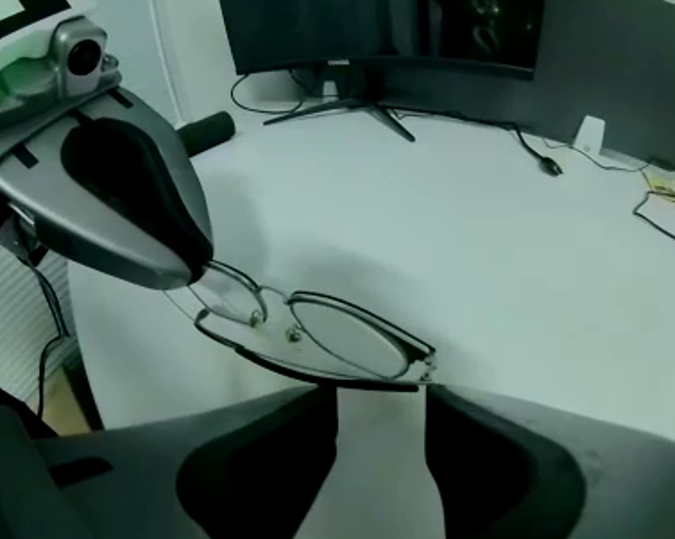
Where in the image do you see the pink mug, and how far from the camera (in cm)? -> not in view
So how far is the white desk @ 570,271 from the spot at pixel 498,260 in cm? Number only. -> 5.9
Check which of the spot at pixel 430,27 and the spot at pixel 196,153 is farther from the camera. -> spot at pixel 196,153
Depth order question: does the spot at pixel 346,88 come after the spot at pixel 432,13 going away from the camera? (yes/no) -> yes
